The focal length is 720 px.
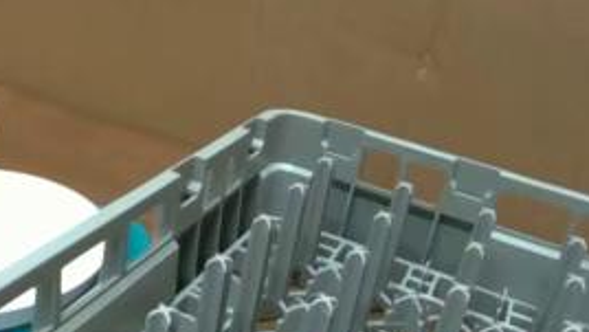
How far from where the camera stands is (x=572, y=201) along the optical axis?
47.4 cm

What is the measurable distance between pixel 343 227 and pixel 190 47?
0.833 feet

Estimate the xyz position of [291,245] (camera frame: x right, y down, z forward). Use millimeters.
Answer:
(-3, 50, 451)

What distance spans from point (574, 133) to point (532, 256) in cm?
13.6

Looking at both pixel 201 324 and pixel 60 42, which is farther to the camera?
pixel 60 42

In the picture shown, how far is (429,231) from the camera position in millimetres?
514

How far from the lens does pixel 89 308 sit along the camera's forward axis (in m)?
0.328

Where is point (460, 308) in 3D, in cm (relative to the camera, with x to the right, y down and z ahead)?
(9.7, 8.5, 42.7)

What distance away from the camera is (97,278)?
35.2 centimetres

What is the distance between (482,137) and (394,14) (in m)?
0.125

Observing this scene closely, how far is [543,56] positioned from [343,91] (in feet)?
0.541

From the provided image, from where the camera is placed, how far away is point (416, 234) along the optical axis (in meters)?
0.519

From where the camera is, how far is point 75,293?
32.7cm

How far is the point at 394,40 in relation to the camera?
1.992 feet

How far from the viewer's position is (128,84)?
71.8cm

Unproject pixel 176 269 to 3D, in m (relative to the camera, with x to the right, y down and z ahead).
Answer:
(-0.068, 0.060, 0.406)

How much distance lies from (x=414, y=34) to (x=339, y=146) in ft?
0.454

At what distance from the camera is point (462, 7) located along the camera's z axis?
0.581 metres

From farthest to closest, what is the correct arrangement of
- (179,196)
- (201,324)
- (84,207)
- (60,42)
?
(60,42) > (84,207) > (179,196) > (201,324)

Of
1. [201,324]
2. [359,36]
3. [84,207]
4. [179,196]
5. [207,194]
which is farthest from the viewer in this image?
[359,36]

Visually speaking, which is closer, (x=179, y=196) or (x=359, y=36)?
(x=179, y=196)

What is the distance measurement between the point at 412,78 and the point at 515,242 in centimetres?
18.0

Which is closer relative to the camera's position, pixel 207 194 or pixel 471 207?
pixel 207 194
